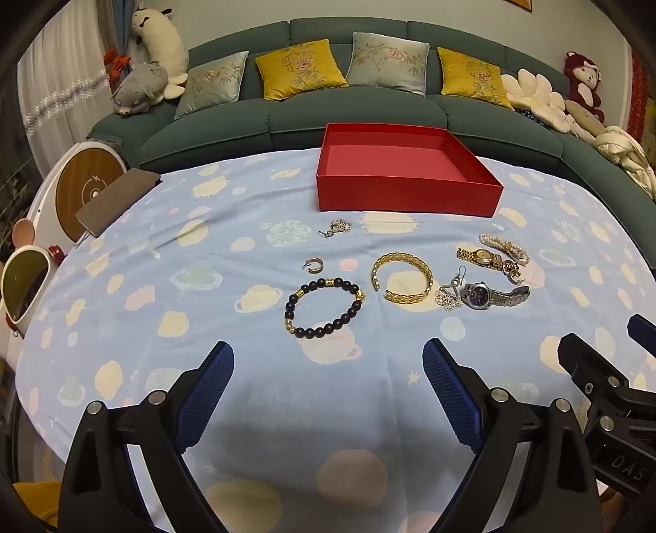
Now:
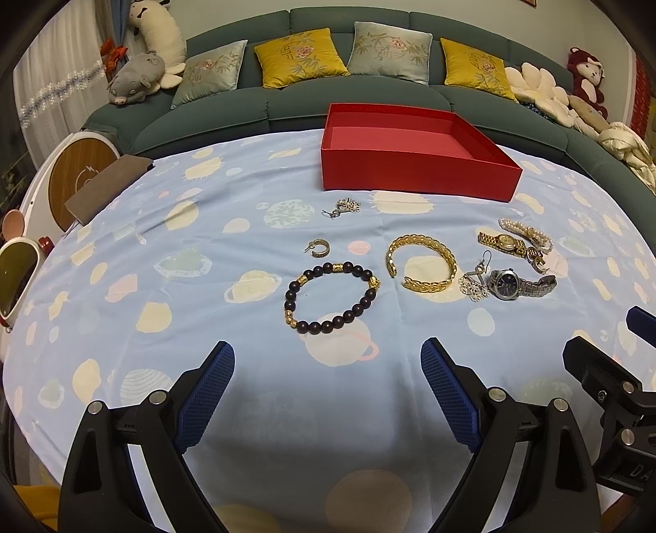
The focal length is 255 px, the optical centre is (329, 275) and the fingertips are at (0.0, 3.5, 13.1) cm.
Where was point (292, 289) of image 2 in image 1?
[291, 301]
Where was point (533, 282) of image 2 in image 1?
[505, 293]
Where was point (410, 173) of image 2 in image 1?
[398, 195]
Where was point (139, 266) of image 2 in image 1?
[155, 279]
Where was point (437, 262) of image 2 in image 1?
[416, 276]
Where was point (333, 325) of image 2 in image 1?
[324, 331]
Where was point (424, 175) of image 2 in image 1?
[411, 196]
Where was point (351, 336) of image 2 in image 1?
[339, 340]
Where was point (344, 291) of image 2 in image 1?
[335, 302]
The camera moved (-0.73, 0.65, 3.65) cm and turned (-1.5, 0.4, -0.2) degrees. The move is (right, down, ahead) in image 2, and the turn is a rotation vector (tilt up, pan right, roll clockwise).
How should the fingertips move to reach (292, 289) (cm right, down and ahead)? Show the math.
Match in image 1: (291, 301)
Lens distortion: small
With the camera's turn undone = (291, 301) rotated by (1.5, -0.4, 0.2) degrees = (289, 294)
Shift in y = 294 - 289 = 5 px, too small to triangulate
Estimated depth: about 18.5 cm
Right of the camera = (x - centre x) * depth / focal length = (292 - 329) * 18.5 / 255 = -2.7 cm
Down from the camera = (y - centre y) * depth / focal length = (289 - 275) * 18.5 / 255 = 1.0 cm
From the fingertips = (right, down, depth) - fingertips = (-2.7, 1.0, 18.5) - (0.0, 3.5, 13.1) = (-2.7, -2.5, 5.4) cm
Is that point where the fingertips would close? no
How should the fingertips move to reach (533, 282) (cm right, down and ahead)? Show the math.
Match in image 1: (505, 293)
Lens distortion: too large to triangulate
Estimated depth: about 16.9 cm
Right of the camera: about 17.7 cm
Down from the camera: about 0.6 cm
From the fingertips = (right, down, depth) - fingertips = (17.7, 0.6, 16.9) - (0.0, 3.5, 13.1) = (17.7, -2.9, 3.8) cm
Is that point where the fingertips would close? no
